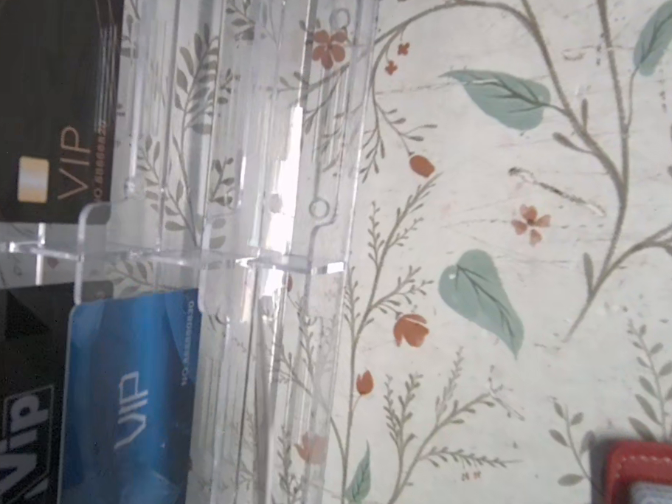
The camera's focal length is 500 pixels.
- How much farther from the camera is the blue card at pixel <124, 446> than the black card at pixel <24, 18>?
- 2.8 cm
- What distance separates pixel <306, 272> from the camera?
- 18.6 cm
- Which one's further back, pixel <128, 97> or pixel <606, 158>?
- pixel <128, 97>
- what depth is pixel <407, 368> at
- 18.2 cm
- What's the distance between the blue card at pixel <124, 446> and pixel <306, 272>?
- 8.3 cm
